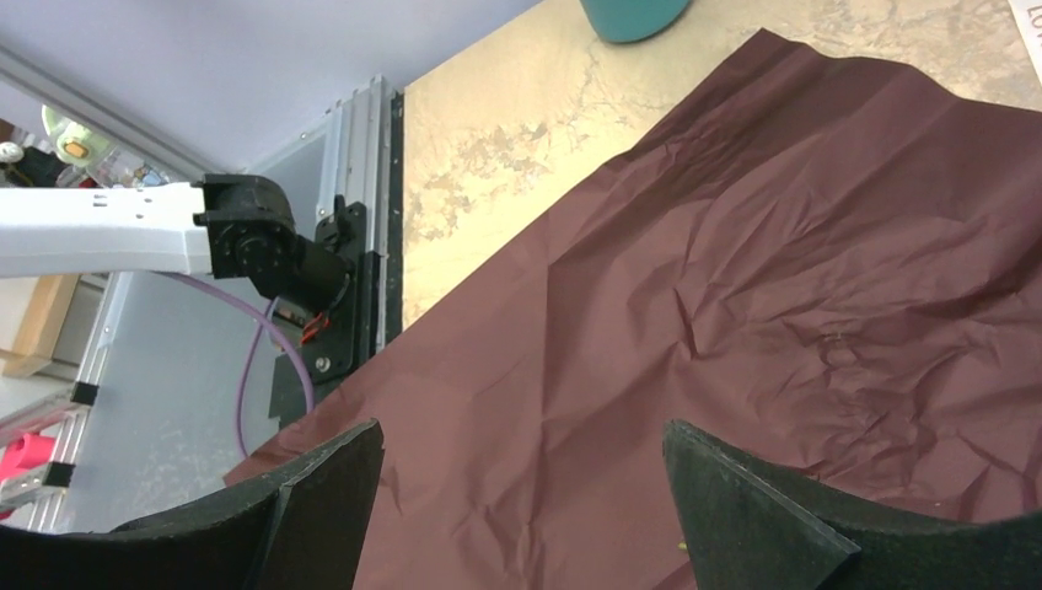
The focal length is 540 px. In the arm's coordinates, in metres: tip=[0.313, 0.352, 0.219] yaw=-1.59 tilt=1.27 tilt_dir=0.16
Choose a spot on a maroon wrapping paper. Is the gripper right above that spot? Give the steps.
Maroon wrapping paper: pixel (772, 288)
Spot straight below the gripper: (693, 507)
Offset right in the image ≈ 0.068 m
Offset up in the image ≈ 0.120 m
Image right, in the arm's axes = (cos(yaw), sin(yaw)) = (cos(-1.59), sin(-1.59)) = (-0.019, -1.000)
Image up, in the arm's axes = (-sin(yaw), cos(yaw)) = (1.000, -0.019)
Move = offset right · image right + offset up · image up = 0.068 · (-0.019, -1.000) + 0.120 · (1.000, -0.019) = (0.119, -0.070) m
Target = tip + move = (0.313, 0.352) + (0.119, -0.070) = (0.432, 0.282) m
Distance to move = √(0.119² + (-0.070)²) = 0.138 m
Lined up (within 0.02 m)? 0.138 ≥ 0.02, so no
